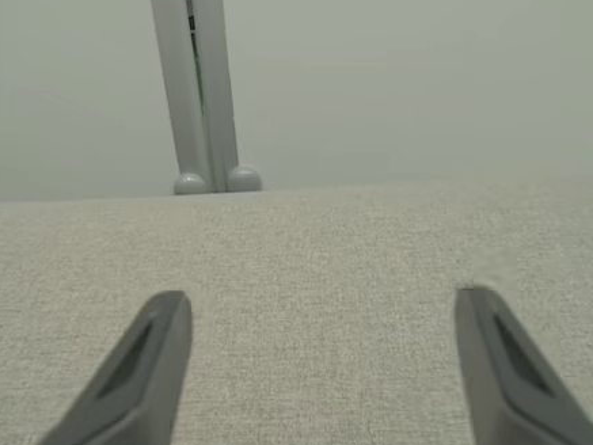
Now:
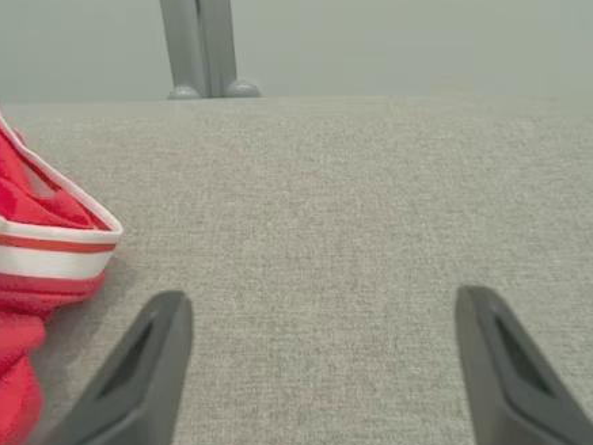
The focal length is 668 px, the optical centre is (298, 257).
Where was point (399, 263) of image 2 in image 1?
[374, 352]
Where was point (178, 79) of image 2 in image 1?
[183, 166]
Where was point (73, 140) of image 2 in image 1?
[86, 238]
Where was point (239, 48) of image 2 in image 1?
[240, 137]
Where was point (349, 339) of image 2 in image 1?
[328, 423]
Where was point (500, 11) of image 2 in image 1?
[482, 99]
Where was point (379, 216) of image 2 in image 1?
[358, 308]
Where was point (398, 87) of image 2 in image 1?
[389, 170]
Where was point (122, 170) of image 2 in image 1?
[130, 267]
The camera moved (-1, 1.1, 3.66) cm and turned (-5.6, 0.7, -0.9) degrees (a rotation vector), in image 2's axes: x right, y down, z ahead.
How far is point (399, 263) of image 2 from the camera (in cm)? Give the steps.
Match in image 1: (374, 352)
Lens distortion: small
Without the rotation = (374, 352) rotated by (5.6, -0.7, 0.9) degrees = (364, 287)
Shift in x = 364 - 399 = -35 px
Pixels from centre = 364 - 298 = 66 px
Depth = (focal length × move right - pixels from centre × move ahead) / shift = (668 × (-1) - 66 × 3.66) / (-35) = (-668 - 241.56) / (-35) = -909.56 / (-35) = 26.0 cm
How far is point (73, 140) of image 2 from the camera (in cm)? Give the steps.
Match in image 1: (86, 238)
Lens distortion: small
Without the rotation = (86, 238) rotated by (5.6, -0.7, 0.9) degrees = (76, 169)
Shift in y = 169 - 140 = 29 px
Pixels from centre = 169 - 257 = -88 px
Depth = (focal length × move down - pixels from centre × move ahead) / shift = (668 × 1.1 - (-88) × 3.66) / 29 = (734.8 - (-322.08)) / 29 = 1056.88 / 29 = 36.4 cm
